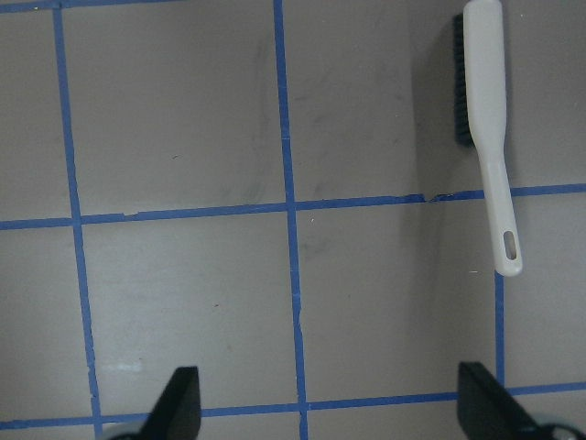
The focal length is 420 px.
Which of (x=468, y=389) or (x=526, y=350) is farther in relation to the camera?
(x=526, y=350)

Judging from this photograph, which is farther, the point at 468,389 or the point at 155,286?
the point at 155,286

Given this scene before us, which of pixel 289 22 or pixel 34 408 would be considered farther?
pixel 34 408

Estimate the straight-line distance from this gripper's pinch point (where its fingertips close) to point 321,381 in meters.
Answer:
0.37

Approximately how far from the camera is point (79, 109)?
1.544 feet

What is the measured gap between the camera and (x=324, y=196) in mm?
484

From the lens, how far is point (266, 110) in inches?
18.68

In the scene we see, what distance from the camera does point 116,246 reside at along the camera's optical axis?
485 mm

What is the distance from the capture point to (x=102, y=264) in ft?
1.60

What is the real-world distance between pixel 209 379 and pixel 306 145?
0.30 meters

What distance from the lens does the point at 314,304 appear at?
495 millimetres

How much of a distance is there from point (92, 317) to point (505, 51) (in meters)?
0.56

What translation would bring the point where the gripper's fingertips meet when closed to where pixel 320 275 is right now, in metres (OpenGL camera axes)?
(0.014, -0.008, -0.332)

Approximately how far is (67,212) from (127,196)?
71mm

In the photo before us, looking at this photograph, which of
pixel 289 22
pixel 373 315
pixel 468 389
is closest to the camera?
pixel 468 389

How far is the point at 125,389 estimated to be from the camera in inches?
19.69

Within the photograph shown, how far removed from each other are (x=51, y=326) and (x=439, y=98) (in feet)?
1.70

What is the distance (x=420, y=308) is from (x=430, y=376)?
8.4cm

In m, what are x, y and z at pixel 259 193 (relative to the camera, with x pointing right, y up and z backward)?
(-0.044, 0.027, -0.483)

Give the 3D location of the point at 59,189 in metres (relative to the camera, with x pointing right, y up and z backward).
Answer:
(-0.270, 0.031, -0.478)

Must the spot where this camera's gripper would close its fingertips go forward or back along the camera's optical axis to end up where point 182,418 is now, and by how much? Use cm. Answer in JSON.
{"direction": "back", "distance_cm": 3.6}

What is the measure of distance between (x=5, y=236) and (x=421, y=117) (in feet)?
1.62

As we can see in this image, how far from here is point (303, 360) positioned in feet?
1.64

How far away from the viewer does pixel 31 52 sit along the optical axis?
0.46 m

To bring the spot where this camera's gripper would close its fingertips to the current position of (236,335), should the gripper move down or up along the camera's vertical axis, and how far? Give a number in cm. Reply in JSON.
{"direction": "down", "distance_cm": 7.9}

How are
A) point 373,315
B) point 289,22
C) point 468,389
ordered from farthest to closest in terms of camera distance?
point 373,315 > point 289,22 > point 468,389

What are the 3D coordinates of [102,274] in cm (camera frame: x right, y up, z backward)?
(-22.7, -6.6, -48.8)
